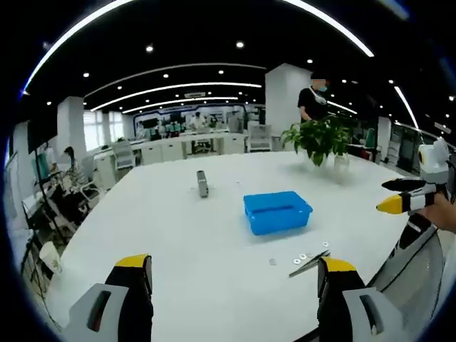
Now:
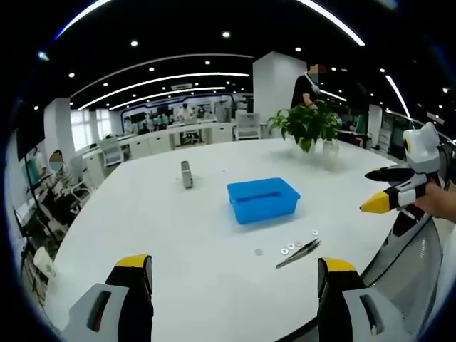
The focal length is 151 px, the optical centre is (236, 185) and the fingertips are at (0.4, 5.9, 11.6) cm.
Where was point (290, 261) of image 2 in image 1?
[302, 271]
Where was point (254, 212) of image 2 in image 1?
[269, 224]
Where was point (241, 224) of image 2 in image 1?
[255, 234]
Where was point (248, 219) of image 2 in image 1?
[262, 230]
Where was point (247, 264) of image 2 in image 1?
[259, 273]
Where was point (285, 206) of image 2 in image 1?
[298, 219]
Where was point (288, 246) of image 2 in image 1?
[300, 256]
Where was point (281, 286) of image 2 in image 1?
[293, 294]
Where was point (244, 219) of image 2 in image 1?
[258, 230]
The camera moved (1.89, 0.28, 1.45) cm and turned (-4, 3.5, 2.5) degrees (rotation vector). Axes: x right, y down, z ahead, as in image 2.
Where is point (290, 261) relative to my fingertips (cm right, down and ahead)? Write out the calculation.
Same point in image 1: (302, 271)
Lens distortion: too large to triangulate
Depth by eye ≈ 24.8 cm
Right of the camera ≈ 10.4 cm
Down from the camera ≈ 14.5 cm
Offset = (right, down, depth) - fingertips = (10.4, 14.5, 24.8) - (0.4, 5.9, 11.6) = (10.0, 8.6, 13.2) cm
Between the fingers? no
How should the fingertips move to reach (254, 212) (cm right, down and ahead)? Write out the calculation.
Same point in image 1: (269, 224)
Lens distortion: small
Without the rotation = (269, 224) rotated by (4, -3.5, -2.5) degrees = (260, 211)
Shift in x = 260 - 254 = 6 px, too small to triangulate
Depth by eye ≈ 34.0 cm
Right of the camera ≈ 4.3 cm
Down from the camera ≈ 6.3 cm
Offset = (right, down, depth) - fingertips = (4.3, 6.3, 34.0) - (0.4, 5.9, 11.6) = (3.9, 0.4, 22.4) cm
Between the fingers? no
